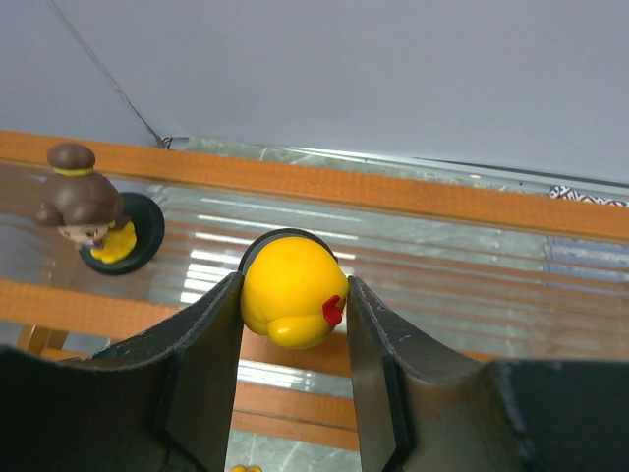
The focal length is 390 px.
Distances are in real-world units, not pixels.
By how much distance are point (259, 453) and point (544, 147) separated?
1.636 ft

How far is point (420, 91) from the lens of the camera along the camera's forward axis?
414 mm

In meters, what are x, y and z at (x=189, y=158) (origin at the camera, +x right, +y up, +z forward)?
(-0.070, 0.045, 0.215)

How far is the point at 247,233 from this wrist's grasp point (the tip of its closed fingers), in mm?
67

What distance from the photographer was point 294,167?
21.1 cm

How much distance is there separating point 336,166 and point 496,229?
35.6cm

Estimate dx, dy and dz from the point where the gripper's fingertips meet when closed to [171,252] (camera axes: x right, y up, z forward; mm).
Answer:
(-69, 10, 54)

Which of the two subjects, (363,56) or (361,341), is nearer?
(361,341)

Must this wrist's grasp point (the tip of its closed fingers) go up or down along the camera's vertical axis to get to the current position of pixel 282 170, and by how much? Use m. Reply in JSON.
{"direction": "up", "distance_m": 0.055}

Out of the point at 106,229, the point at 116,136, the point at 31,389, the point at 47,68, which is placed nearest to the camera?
the point at 31,389

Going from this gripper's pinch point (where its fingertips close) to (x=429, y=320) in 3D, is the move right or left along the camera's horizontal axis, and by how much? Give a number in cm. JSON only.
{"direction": "right", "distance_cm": 6.6}

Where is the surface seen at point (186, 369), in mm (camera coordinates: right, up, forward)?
(-26, -26, 78)

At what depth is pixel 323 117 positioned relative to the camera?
47.8cm

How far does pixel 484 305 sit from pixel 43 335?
1.101 ft

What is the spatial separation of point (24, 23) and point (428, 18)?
0.345 meters

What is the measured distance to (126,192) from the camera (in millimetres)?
210

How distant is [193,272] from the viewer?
0.655 ft

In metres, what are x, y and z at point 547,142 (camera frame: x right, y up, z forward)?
(0.285, 0.117, 0.462)

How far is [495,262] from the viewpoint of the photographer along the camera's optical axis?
0.205 m

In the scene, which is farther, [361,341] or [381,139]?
[381,139]

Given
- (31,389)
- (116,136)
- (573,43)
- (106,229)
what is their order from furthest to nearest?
(116,136) → (573,43) → (106,229) → (31,389)

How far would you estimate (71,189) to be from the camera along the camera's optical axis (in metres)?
0.153

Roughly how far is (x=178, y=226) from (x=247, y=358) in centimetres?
8.0

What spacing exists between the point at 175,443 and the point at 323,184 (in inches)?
6.06

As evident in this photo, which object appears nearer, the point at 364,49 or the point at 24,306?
the point at 24,306

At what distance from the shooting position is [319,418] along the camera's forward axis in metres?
0.295

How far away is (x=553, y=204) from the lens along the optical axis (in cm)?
19.9
